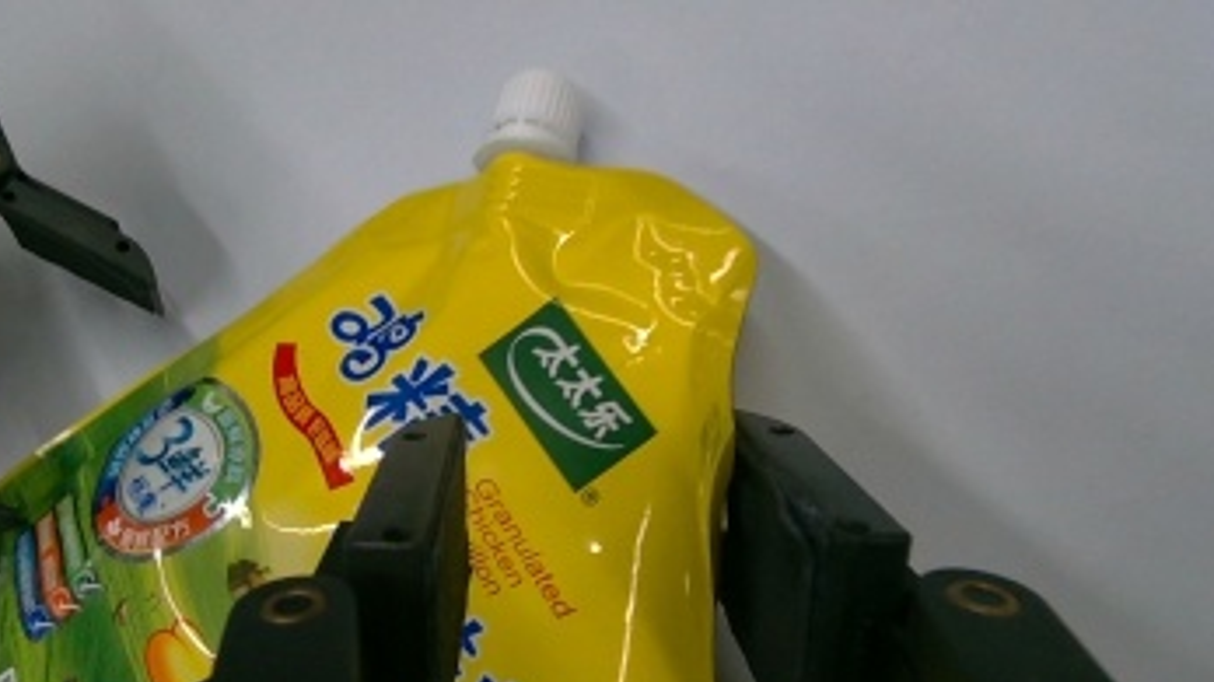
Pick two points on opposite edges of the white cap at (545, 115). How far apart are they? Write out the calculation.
True span ≈ 1.9 cm
Edges: (494, 121), (581, 112)
Apparent span = √((581 - 494)² + (121 - 112)²) = 87 px
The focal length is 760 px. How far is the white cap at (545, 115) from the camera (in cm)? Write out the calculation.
Depth = focal length × true span / apparent span = 760 × 1.9 / 87 = 16.6 cm
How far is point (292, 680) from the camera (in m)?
0.059
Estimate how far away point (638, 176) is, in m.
0.156
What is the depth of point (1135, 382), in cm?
12.3
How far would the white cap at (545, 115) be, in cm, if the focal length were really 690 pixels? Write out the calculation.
Depth = focal length × true span / apparent span = 690 × 1.9 / 87 = 15.1 cm
